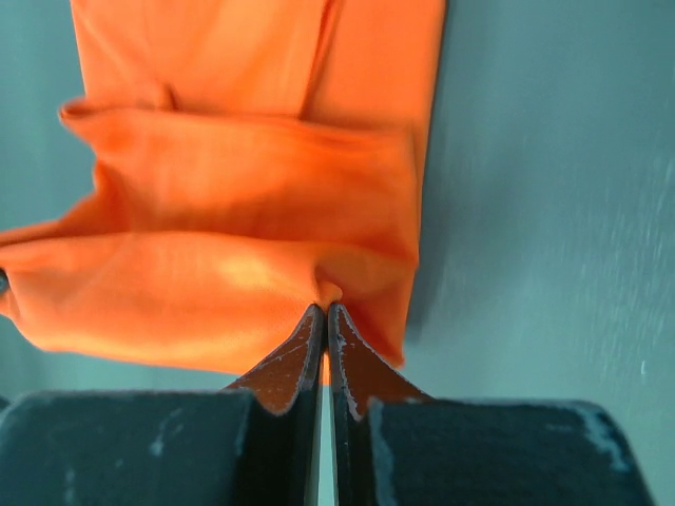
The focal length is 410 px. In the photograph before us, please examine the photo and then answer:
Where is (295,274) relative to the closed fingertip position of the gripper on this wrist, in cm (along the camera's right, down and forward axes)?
(-1.2, -1.3, 0.7)

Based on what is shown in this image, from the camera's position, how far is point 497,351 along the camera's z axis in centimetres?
21.9

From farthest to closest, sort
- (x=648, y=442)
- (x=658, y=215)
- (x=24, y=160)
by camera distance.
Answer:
(x=24, y=160) → (x=648, y=442) → (x=658, y=215)

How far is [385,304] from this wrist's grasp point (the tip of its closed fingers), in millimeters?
60

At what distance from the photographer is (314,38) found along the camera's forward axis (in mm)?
200

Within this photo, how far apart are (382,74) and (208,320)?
14.0 cm

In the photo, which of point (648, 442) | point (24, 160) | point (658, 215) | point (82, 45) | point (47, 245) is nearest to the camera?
point (658, 215)

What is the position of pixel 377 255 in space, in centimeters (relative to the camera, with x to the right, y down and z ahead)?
(1.8, 0.0, 19.3)

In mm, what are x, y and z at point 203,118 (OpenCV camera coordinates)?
(-74, -76, 226)

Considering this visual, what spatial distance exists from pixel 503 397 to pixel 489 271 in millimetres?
73

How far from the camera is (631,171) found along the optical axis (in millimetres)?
172

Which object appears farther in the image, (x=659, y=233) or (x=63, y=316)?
(x=63, y=316)

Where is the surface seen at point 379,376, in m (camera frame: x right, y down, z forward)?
(0.008, 0.024, 0.084)

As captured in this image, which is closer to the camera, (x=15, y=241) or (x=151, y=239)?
(x=151, y=239)

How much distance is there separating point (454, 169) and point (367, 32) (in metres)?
0.08

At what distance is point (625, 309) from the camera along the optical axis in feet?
0.61

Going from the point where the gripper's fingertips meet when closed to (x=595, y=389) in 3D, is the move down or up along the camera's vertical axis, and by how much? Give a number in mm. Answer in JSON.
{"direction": "down", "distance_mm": 46}

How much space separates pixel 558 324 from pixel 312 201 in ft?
0.45

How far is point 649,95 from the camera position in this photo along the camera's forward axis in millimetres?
163

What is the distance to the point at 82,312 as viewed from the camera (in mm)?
207

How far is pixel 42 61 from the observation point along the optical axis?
301mm

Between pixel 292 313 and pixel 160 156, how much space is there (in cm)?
14.3

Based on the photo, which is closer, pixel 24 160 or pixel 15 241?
pixel 15 241

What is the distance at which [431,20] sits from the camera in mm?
183

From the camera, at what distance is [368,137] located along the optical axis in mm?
197

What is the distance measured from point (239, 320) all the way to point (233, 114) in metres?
0.12

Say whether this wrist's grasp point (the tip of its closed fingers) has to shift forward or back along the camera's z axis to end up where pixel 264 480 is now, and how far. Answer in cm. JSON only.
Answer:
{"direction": "back", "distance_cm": 11.1}
